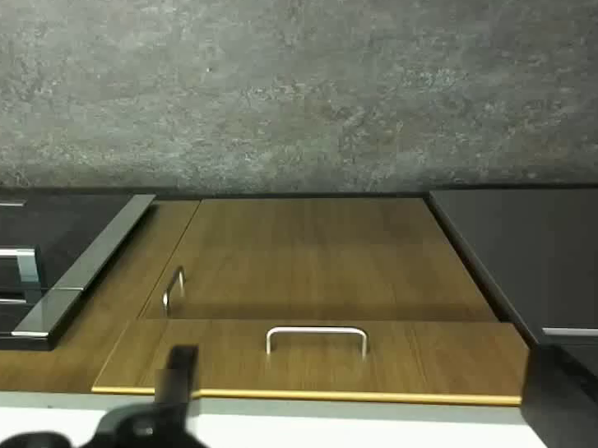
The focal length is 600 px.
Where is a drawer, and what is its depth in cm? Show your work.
Pixel: (324, 258)
Edge pixels: (172, 257), (460, 259)
Span in pixels = √((460 - 172)² + (259 - 257)²) = 288 px
Physical span ≈ 43.0 cm
Depth = focal length · physical span / span in pixels = 600 · 43.0 / 288 = 89.6 cm
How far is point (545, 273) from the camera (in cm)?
77.2
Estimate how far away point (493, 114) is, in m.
1.19
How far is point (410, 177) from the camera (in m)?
1.26
